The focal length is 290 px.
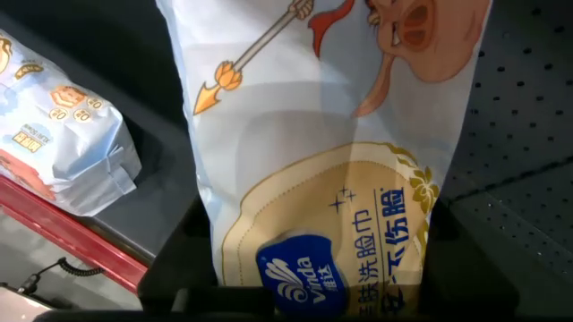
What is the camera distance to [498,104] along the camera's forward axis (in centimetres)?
33.2

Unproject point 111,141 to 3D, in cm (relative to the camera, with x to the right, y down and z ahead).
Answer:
(-12.9, -1.3, 21.7)

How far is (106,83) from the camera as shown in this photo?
33.8 cm

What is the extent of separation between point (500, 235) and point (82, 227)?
1.851 ft

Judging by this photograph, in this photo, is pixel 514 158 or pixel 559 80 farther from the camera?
pixel 514 158

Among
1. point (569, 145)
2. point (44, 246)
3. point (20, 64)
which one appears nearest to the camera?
point (20, 64)

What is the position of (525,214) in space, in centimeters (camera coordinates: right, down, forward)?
(34.7, 7.9, 41.5)

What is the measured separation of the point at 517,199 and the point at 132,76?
534 millimetres

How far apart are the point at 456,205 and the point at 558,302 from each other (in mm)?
215

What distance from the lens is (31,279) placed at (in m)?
0.841

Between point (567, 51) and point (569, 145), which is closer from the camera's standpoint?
point (567, 51)

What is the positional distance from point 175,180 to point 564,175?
469 mm

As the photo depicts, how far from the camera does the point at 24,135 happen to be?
0.633ft

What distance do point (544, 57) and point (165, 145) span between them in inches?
15.90

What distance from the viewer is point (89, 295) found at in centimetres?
98.5

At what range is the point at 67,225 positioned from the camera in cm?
27.9

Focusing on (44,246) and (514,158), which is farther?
(44,246)

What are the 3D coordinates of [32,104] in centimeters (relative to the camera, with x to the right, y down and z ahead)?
(-17.4, -3.8, 20.1)

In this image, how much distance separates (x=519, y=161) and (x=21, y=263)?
1367mm

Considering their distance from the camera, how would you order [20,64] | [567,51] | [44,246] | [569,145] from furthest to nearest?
[44,246]
[569,145]
[567,51]
[20,64]

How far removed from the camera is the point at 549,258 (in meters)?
0.448

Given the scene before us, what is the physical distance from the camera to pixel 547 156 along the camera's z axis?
350 mm

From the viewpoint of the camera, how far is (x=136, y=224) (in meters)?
0.292
